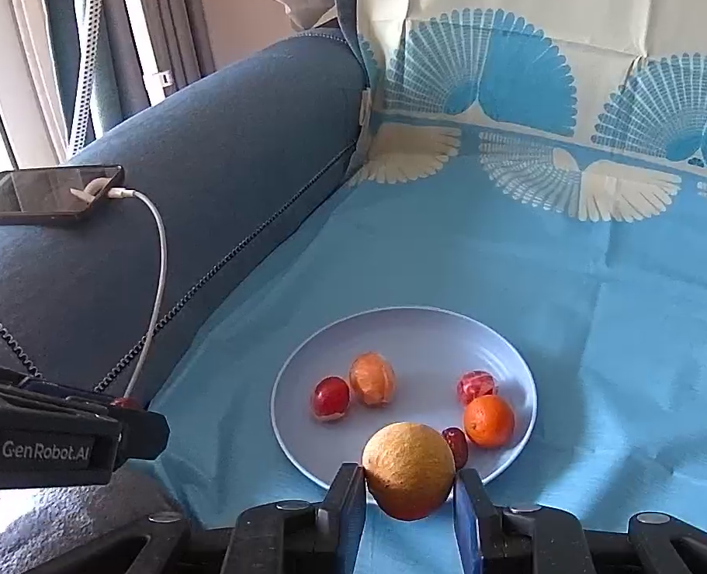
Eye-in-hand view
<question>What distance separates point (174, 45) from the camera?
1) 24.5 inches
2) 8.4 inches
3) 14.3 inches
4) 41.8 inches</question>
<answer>4</answer>
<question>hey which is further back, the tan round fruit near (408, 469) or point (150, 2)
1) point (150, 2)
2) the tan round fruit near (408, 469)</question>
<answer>1</answer>
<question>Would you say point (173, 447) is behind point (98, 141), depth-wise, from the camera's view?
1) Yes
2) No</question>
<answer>2</answer>
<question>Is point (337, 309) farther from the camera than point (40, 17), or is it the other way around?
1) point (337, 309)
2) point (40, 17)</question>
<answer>2</answer>
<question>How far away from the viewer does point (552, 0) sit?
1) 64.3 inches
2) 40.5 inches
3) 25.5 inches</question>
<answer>3</answer>
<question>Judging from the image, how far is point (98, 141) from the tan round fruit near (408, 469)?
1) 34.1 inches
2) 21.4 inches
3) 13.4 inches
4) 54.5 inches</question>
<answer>2</answer>
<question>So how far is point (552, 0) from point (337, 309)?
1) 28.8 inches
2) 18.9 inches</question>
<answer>2</answer>
